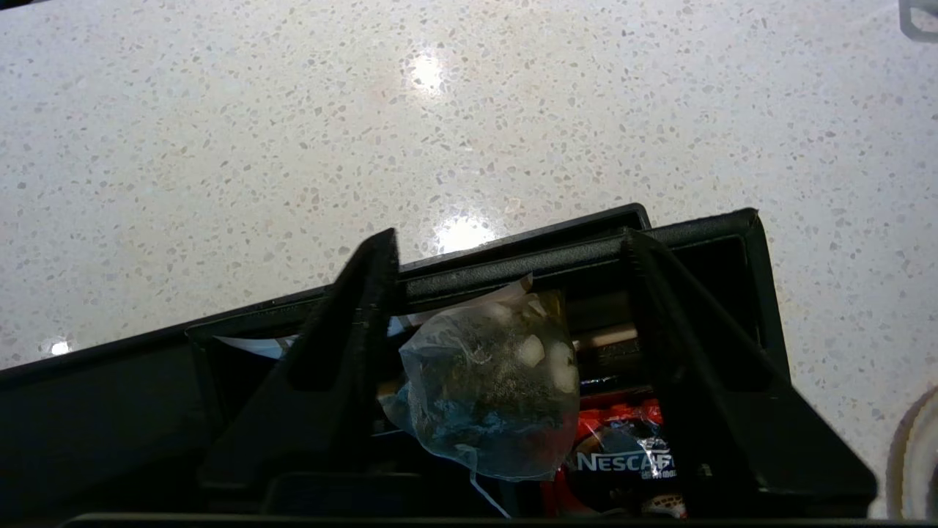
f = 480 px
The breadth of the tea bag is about 47 mm.
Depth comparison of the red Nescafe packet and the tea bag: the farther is the red Nescafe packet.
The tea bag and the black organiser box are 32 mm apart.
